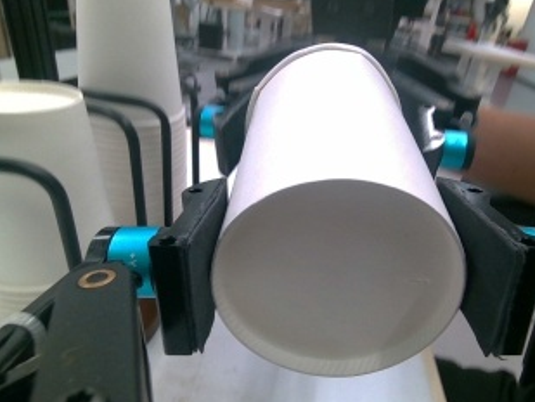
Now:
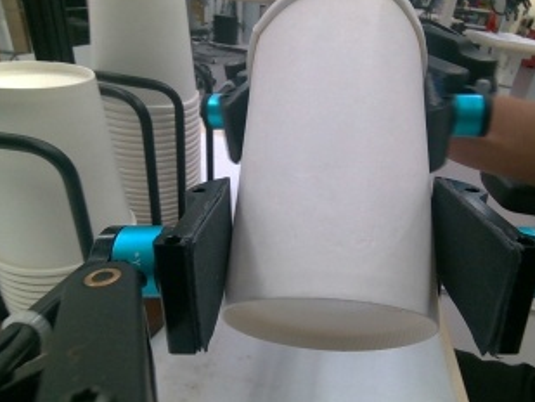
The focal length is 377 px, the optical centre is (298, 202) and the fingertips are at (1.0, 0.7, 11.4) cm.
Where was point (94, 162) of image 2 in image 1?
[82, 181]
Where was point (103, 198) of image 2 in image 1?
[90, 216]
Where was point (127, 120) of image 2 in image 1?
[113, 137]
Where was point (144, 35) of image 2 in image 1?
[131, 53]
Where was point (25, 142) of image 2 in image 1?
[13, 165]
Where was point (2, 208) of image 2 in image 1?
out of view
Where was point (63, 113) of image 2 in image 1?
[50, 135]
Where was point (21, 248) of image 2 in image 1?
[7, 266]
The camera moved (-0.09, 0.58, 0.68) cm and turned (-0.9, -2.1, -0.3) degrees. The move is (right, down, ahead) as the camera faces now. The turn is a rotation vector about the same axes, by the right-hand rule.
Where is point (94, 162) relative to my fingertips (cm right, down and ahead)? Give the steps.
In image 1: (82, 181)
Lens distortion: small, but the point shifts too little to triangulate reliably
Estimated depth ≈ 18.3 cm
Right of the camera = (x - centre x) × depth / focal length = (94 - 298) × 18.3 / 377 = -9.9 cm
Down from the camera = (y - centre y) × depth / focal length = (162 - 202) × 18.3 / 377 = -1.9 cm
From the fingertips = (right, down, depth) - fingertips = (-9.9, -1.9, 18.3) - (1.0, 0.7, 11.4) = (-10.9, -2.6, 6.9) cm
If I closed now, would that point be between the fingertips? no
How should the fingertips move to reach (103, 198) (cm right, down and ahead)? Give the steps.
In image 1: (90, 216)
Lens distortion: small
Without the rotation = (90, 216) rotated by (0.9, 2.1, 0.3) degrees = (108, 209)
Disparity in y = 209 - 198 = 11 px
Pixels from centre = 209 - 202 = 7 px
Depth = (focal length × move down - pixels from centre × move ahead) / disparity = (377 × 0.58 - 7 × 0.68) / 11 = (218.66 - 4.76) / 11 = 213.9 / 11 = 19.4 cm
Right of the camera = (x - centre x) × depth / focal length = (103 - 298) × 19.4 / 377 = -10.0 cm
Down from the camera = (y - centre y) × depth / focal length = (198 - 202) × 19.4 / 377 = -0.2 cm
From the fingertips = (right, down, depth) - fingertips = (-10.0, -0.2, 19.4) - (1.0, 0.7, 11.4) = (-11.0, -0.9, 8.0) cm
If I closed now, would that point be between the fingertips? no
